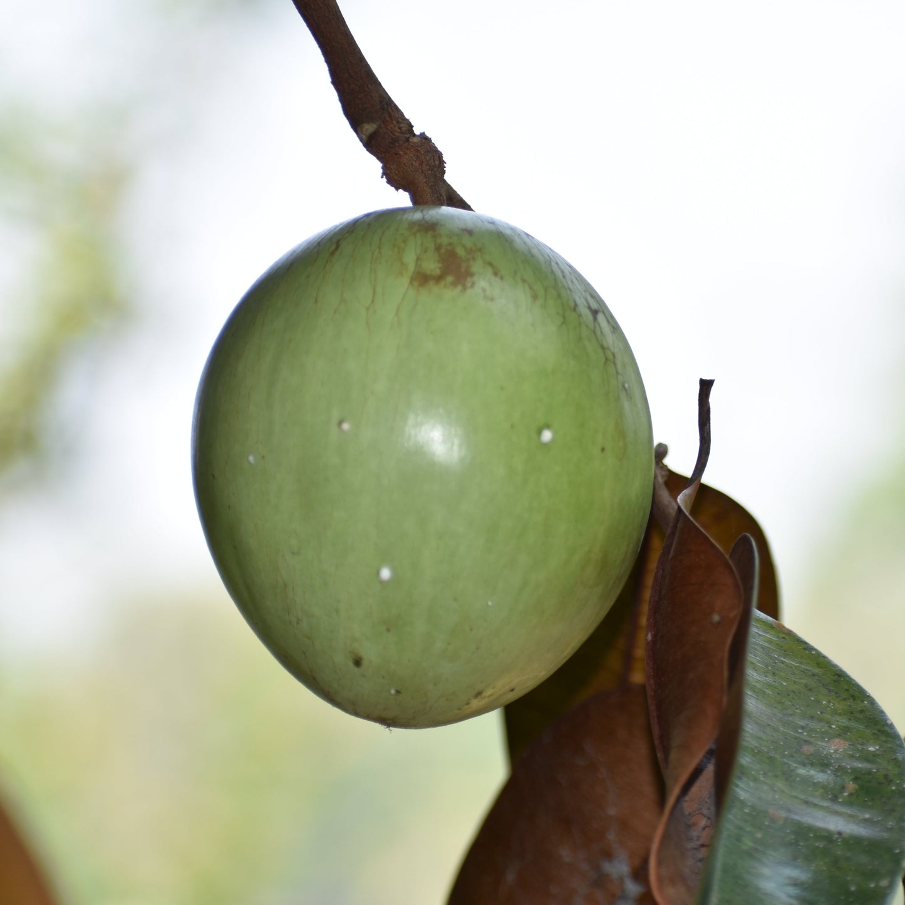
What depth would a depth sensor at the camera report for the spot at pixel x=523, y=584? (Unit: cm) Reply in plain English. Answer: Close to 21.6 cm.
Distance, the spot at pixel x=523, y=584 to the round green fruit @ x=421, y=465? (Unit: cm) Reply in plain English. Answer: Roughly 2.4 cm in a straight line.
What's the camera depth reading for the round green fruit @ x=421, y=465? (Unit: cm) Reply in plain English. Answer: Somewhere near 20.9 cm.
